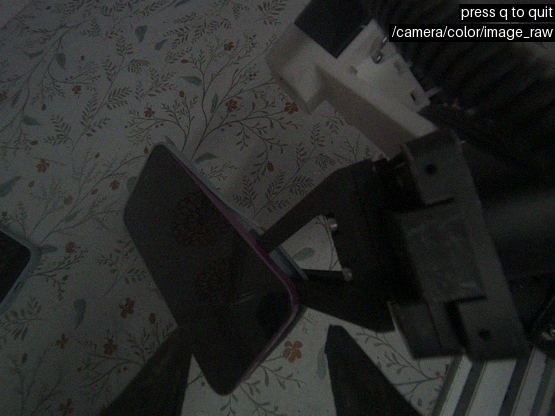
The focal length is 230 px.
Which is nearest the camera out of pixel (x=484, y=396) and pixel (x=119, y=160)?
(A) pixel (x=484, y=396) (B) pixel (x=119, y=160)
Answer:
A
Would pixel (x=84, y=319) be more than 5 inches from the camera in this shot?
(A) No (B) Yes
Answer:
B
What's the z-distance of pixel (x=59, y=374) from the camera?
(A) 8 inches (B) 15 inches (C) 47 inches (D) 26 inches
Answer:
A
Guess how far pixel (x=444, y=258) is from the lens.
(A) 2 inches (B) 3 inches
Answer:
B
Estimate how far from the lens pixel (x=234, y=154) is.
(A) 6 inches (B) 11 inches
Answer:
B
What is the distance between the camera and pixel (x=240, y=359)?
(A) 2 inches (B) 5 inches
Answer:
B
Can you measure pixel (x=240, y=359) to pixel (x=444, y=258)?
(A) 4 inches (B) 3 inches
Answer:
A
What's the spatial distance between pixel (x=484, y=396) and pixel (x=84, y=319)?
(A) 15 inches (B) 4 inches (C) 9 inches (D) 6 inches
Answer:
A
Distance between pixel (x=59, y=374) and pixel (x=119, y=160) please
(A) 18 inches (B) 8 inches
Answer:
B
